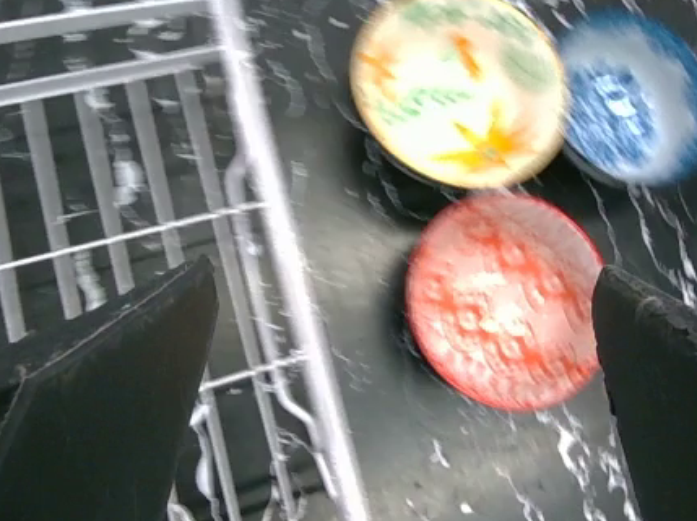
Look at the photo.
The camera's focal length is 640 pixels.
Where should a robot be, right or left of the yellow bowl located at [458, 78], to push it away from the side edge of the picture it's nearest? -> right
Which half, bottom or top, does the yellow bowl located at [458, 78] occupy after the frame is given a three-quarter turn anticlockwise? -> bottom
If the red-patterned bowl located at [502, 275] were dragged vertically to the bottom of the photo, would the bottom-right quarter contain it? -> yes
